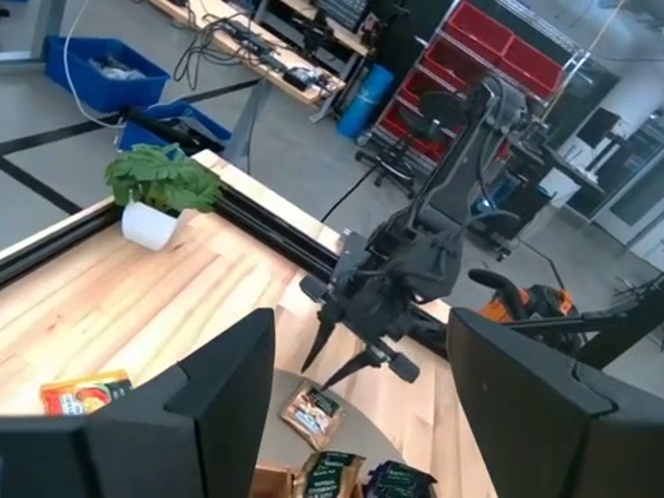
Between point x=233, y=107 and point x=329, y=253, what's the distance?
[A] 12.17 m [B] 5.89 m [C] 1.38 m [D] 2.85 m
D
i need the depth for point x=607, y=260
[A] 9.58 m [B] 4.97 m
B
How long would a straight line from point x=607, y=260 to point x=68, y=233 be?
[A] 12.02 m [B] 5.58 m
B
